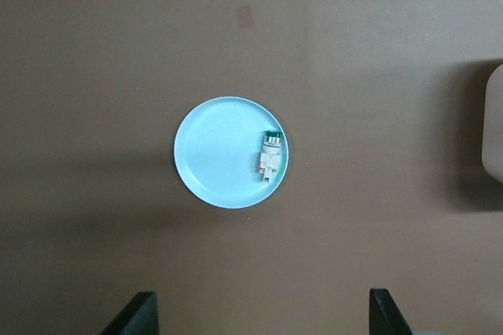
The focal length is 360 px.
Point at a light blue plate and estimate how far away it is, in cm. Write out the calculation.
Position in the image: (220, 137)
Endpoints: (174, 152), (288, 152)
Size in pixels = 288 - 174 = 114 px
Real size ~ 18.5 cm
Distance from the camera = focal length * real size / size in pixels = 360 * 18.5 / 114 = 58.4 cm
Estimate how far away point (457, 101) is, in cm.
58.7
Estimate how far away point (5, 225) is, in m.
0.623
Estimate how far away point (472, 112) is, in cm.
59.1
